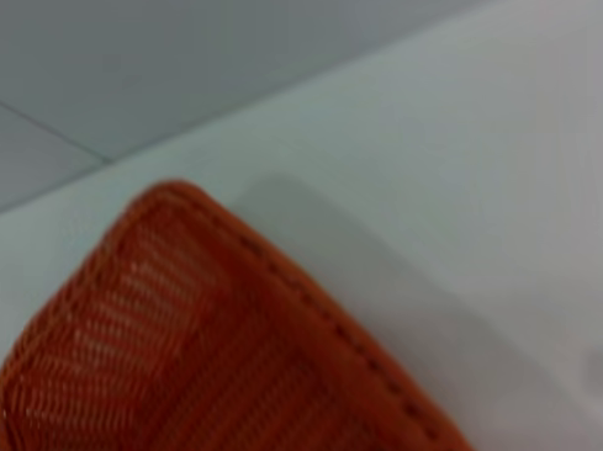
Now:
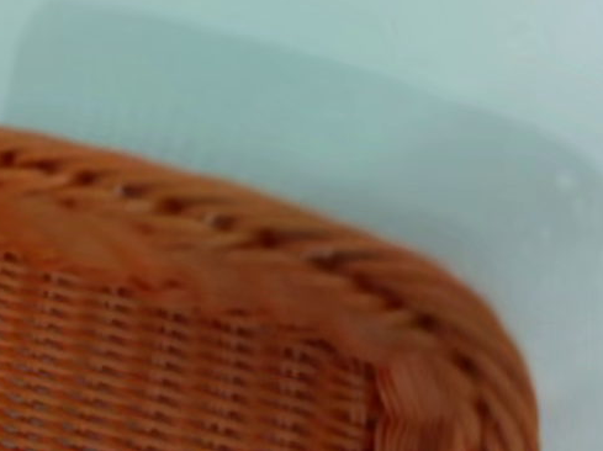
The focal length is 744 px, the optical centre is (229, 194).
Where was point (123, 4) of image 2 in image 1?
[329, 188]
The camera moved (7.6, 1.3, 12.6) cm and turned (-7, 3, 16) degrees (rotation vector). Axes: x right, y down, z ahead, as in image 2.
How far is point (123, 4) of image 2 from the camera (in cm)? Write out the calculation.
Match in image 1: (329, 188)
Lens distortion: small
Without the rotation = (329, 188) rotated by (7, -3, -16) degrees = (273, 76)
Parallax in x = 273 - 123 = 150 px
Pixels from centre = 273 - 229 = 44 px
Depth = (focal length * move right - pixels from centre * move ahead) / parallax = (744 * 7.6 - 44 * 12.6) / 150 = (5654.4 - 554.4) / 150 = 5100 / 150 = 34.0 cm
